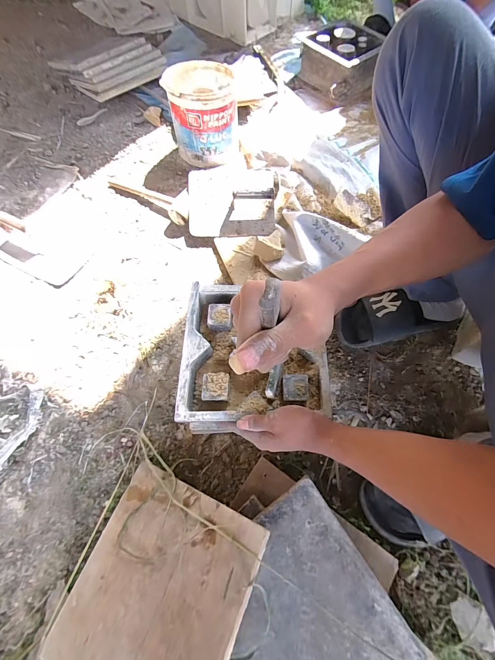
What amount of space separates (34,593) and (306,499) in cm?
41.6

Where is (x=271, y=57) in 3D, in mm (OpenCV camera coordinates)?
(93, -1022, 1012)

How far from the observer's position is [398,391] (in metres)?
0.573

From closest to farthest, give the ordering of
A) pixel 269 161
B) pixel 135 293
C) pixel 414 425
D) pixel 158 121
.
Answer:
pixel 414 425 < pixel 135 293 < pixel 269 161 < pixel 158 121

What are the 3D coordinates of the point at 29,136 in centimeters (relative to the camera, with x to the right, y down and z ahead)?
(-64.5, -58.7, 90.0)

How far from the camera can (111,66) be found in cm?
86.7

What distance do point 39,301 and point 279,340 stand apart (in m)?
0.671

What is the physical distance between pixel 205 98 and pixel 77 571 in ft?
3.032

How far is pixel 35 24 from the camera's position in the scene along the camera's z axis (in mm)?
1110

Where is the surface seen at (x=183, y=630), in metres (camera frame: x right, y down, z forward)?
(-0.069, 0.340, 0.384)

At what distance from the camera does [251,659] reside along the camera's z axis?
39.4 cm

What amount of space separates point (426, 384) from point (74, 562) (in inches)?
26.13

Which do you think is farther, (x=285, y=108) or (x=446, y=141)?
(x=285, y=108)

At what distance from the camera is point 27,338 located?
0.655 meters

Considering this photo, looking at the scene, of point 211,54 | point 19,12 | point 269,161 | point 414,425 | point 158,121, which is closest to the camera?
point 414,425

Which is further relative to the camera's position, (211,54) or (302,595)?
(211,54)

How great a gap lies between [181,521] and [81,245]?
63.1 centimetres

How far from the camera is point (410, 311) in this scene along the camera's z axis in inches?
22.36

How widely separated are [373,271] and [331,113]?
959 millimetres

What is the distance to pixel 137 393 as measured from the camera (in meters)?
0.600

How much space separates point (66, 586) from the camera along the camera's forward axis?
498mm

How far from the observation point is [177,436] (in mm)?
571

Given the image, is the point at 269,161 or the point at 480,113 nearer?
the point at 480,113
